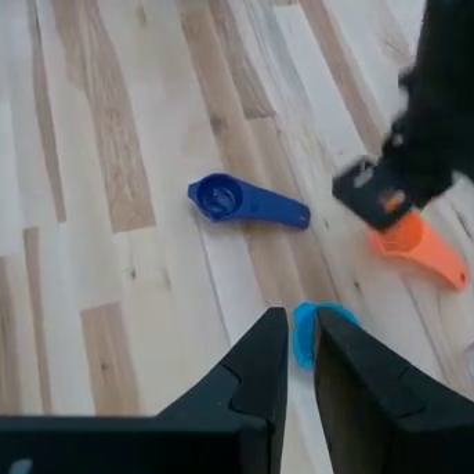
### Which side would I find the orange measuring cup @ (x=412, y=242) on relative to my fingers, left or right?
Right.

### What advance is still needed to bring the fingertips level with the orange measuring cup @ (x=412, y=242)? Report lengths in metres.
0.359 meters.

